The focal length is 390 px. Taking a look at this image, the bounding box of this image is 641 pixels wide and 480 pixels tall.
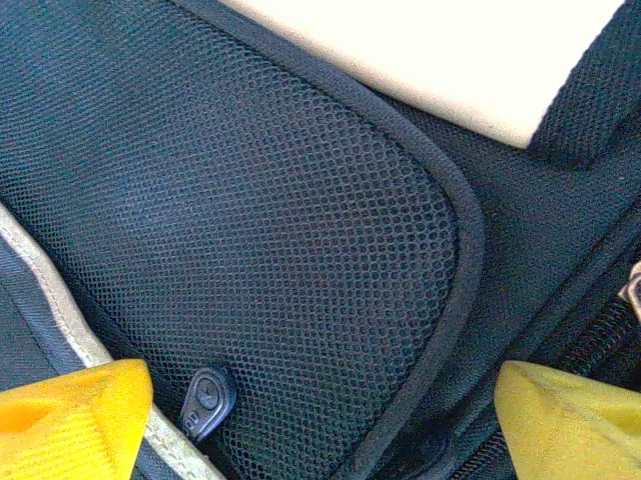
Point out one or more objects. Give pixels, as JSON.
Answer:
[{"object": "mesh pocket", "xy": [270, 229]}]

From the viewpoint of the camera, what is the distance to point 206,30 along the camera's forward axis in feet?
0.358

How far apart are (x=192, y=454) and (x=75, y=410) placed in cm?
4.4

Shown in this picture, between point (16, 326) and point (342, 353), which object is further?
point (16, 326)

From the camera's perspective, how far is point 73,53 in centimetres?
13.1

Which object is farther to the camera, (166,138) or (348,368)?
(166,138)

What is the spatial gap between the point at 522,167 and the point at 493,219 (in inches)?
0.57

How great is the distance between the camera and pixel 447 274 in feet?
0.274

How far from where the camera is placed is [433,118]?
0.104m

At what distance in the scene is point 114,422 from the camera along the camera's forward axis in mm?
79

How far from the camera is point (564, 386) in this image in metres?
0.076

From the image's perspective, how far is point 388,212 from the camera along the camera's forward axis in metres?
0.089

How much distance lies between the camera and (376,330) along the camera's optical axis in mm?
88

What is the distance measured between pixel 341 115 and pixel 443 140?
0.029 metres

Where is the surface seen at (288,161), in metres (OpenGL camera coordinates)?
(-0.008, 0.020, -0.101)

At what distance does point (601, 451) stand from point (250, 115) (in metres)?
0.101

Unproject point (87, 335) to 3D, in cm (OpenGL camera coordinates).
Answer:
(-7.3, -3.0, -12.4)
